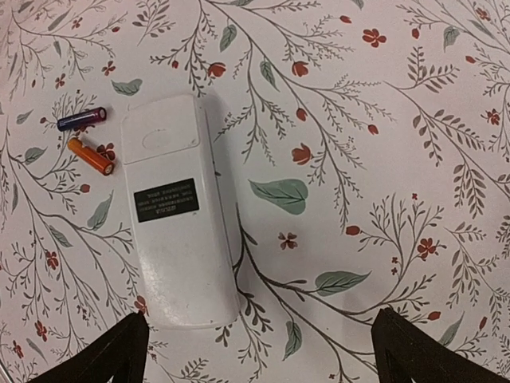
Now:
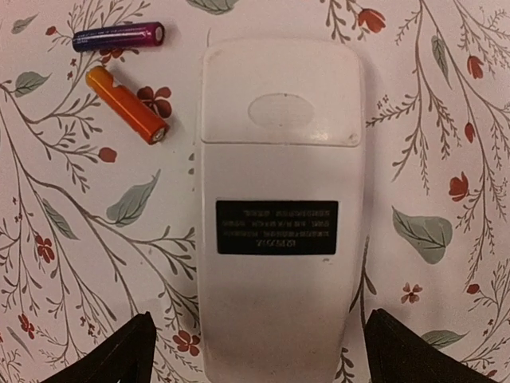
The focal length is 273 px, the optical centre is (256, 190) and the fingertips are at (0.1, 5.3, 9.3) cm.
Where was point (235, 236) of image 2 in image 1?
[145, 210]
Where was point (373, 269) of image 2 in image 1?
[248, 226]
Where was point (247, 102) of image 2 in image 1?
[141, 139]
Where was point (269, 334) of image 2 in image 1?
[176, 272]
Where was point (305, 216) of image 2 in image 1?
[177, 190]
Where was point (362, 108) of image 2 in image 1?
[198, 124]
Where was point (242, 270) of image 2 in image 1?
[152, 229]
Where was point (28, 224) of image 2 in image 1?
[40, 246]
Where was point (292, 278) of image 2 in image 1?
[178, 229]
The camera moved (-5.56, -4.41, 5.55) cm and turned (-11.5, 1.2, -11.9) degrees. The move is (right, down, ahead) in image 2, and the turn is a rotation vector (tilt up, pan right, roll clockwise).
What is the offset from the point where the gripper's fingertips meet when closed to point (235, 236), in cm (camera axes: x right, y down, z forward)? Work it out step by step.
Same point in image 1: (145, 210)
Lens distortion: small
Corrected for the turn = (145, 210) rotated by (11.5, -1.2, 11.9) degrees = (141, 131)
Parallax in y = 131 - 236 = -105 px
Pixels from centre = 131 - 190 = -59 px
Depth = (focal length · move down - pixels from centre · move ahead) / parallax = (273 · (-4.41) - (-59) · 5.55) / (-105) = (-1203.93 - (-327.45)) / (-105) = -876.48 / (-105) = 8.3 cm
Right of the camera = (x - centre x) · depth / focal length = (235 - 256) · 8.3 / 273 = -0.6 cm
Down from the camera = (y - centre y) · depth / focal length = (236 - 190) · 8.3 / 273 = 1.4 cm
Offset = (right, down, depth) - fingertips = (-0.6, 1.4, 8.3) - (0.1, 5.3, 9.3) = (-0.7, -3.9, -1.0) cm
Between the fingers? no
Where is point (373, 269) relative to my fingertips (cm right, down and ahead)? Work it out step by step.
Same point in image 1: (248, 226)
Lens distortion: too large to triangulate
Depth ≈ 9.9 cm
Right of the camera ≈ 4.7 cm
Down from the camera ≈ 3.2 cm
Offset = (right, down, depth) - fingertips = (4.7, 3.2, 9.9) - (0.1, 5.3, 9.3) = (4.6, -2.1, 0.6) cm
Between the fingers? maybe
